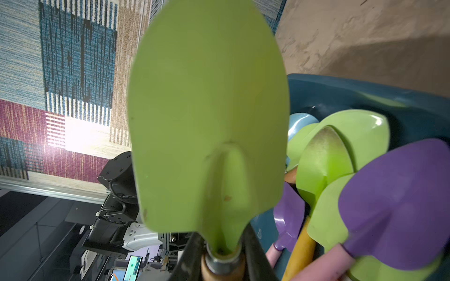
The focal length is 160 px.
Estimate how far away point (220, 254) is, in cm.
7.1
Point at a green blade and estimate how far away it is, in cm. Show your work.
Pixel: (325, 162)
Edges: (297, 188), (344, 144)
Apparent size = sqrt((344 - 297)^2 + (188 - 144)^2) = 64 px
Physical size ≈ 8.5 cm
Depth = focal length * physical size / apparent size = 160 * 8.5 / 64 = 21.2 cm
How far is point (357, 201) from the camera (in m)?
0.161
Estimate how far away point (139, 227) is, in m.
0.437
